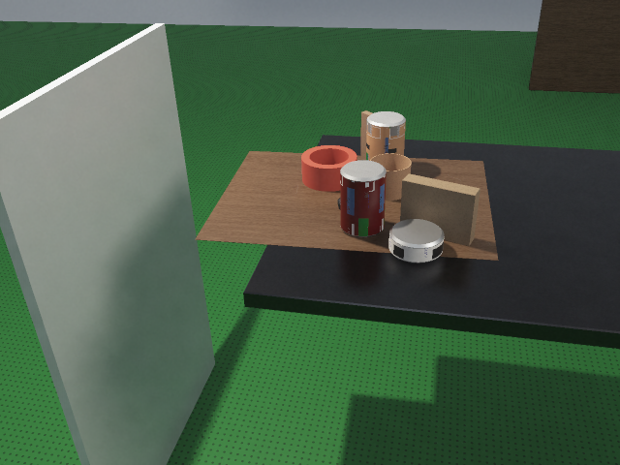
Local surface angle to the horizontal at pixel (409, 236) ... 0°
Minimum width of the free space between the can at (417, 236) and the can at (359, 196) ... 1.1 in
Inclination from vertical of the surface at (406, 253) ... 0°
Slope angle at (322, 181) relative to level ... 90°
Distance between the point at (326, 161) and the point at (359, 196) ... 10.7 in
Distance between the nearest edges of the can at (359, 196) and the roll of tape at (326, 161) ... 4.1 in
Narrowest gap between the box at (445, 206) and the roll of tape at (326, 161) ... 6.4 in
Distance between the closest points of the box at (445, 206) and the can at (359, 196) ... 1.0 in
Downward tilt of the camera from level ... 31°
